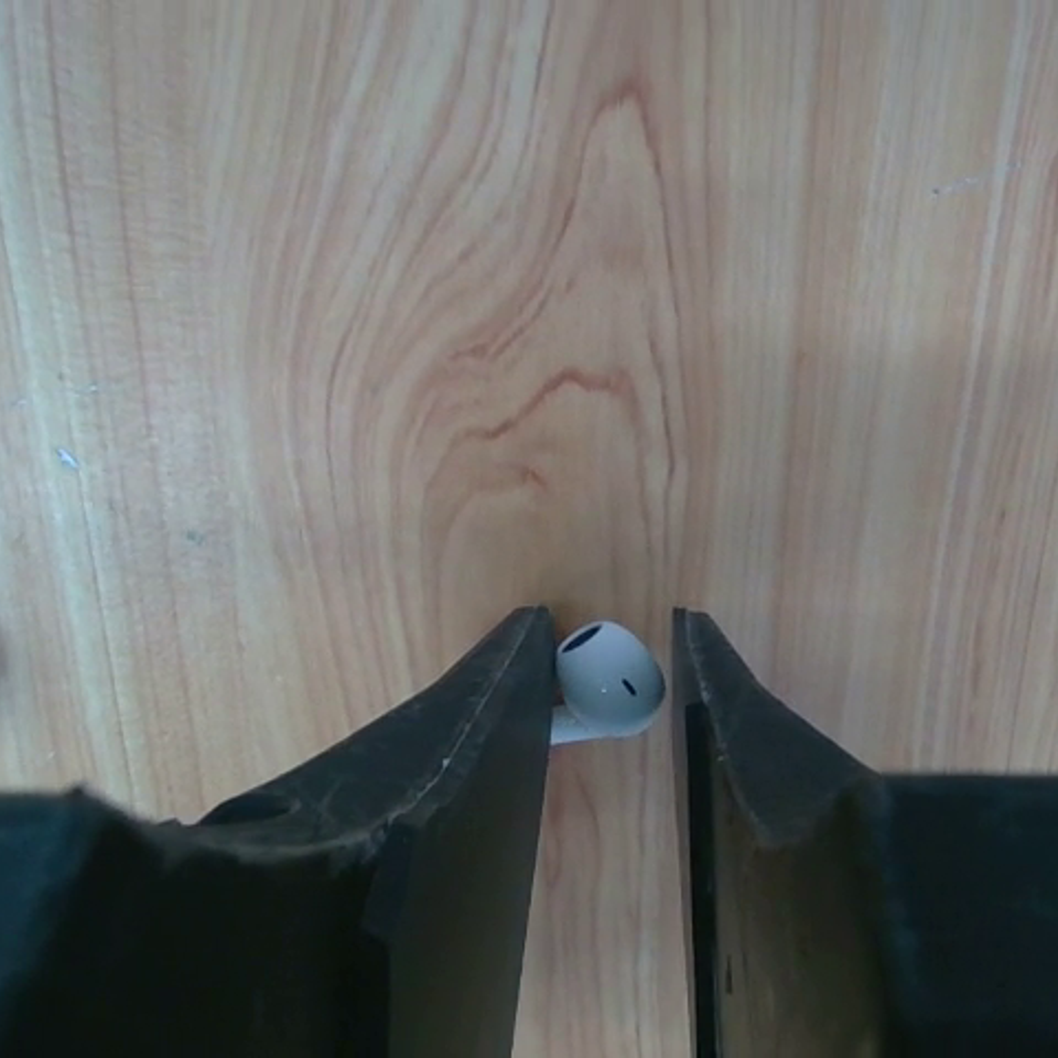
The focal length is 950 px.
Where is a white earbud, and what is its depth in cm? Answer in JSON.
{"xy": [609, 673], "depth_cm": 14.9}
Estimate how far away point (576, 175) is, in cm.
13.4
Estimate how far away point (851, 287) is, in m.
0.14
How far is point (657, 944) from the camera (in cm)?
17.3
